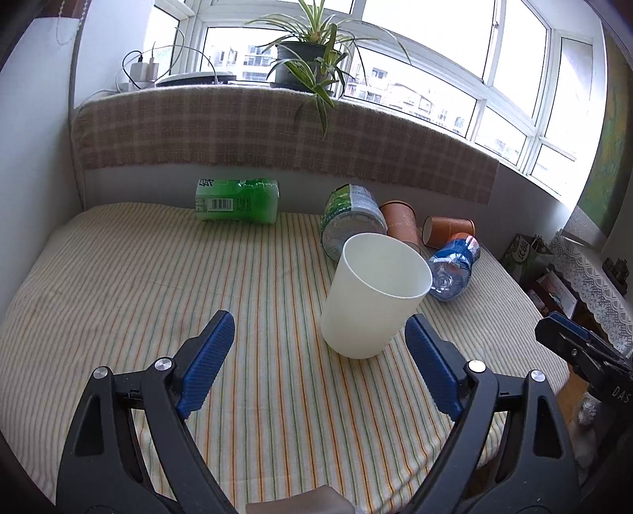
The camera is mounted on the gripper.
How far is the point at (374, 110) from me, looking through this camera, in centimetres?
36.2 cm
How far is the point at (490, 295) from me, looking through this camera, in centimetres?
33.1 cm
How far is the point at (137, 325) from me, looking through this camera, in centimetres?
17.8 cm
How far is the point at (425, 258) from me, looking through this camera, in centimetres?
38.0 cm
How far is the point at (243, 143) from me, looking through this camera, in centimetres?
36.1 cm
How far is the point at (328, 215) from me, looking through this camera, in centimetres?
29.2 cm
